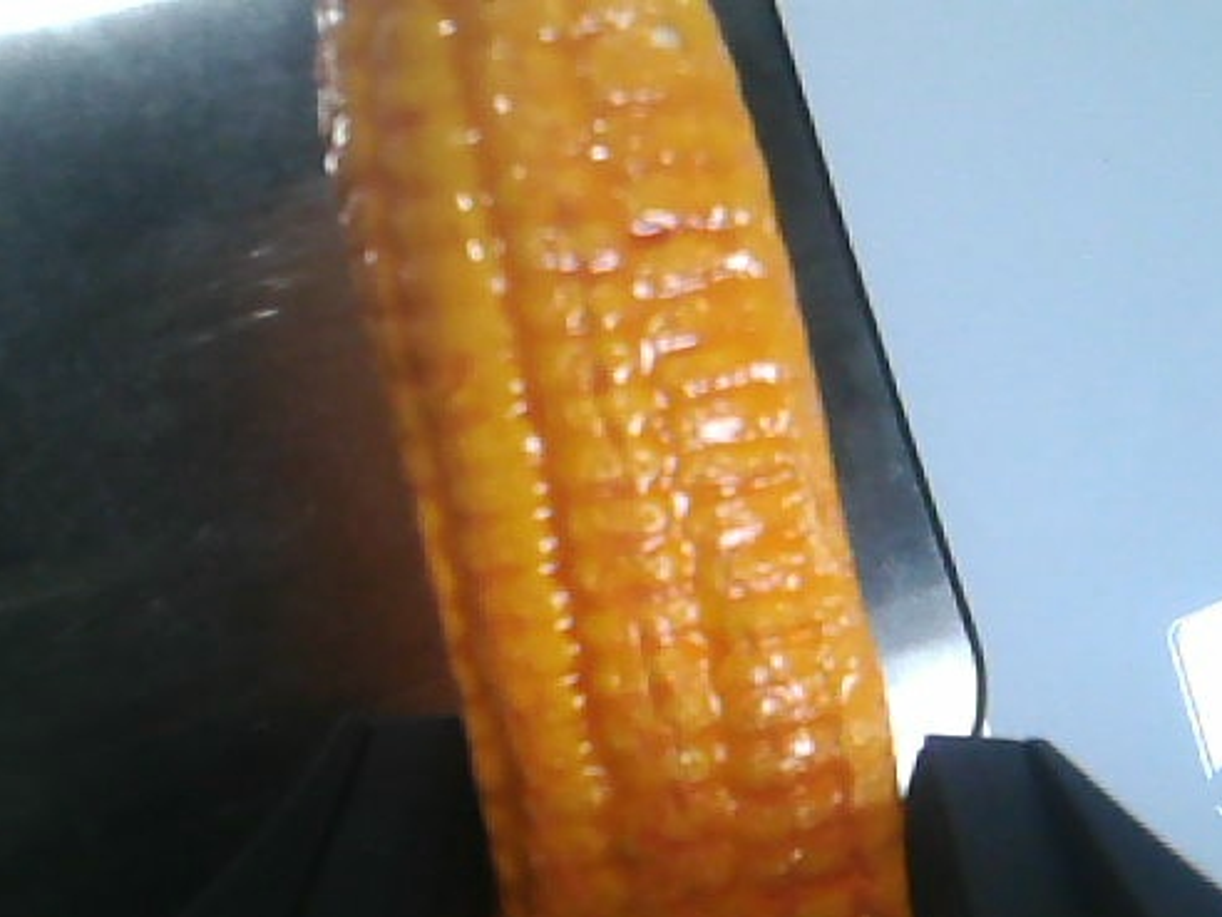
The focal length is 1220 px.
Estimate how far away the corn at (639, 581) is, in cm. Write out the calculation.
Physical size ≈ 3.3 cm
Edges: (443, 619), (848, 542)
Apparent size = √((848 − 443)² + (619 − 542)²) = 412 px
Depth = focal length × physical size ÷ apparent size = 1220 × 3.3 ÷ 412 = 9.8 cm
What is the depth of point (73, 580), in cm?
13.5
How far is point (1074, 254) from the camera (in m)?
0.25
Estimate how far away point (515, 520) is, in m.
0.09
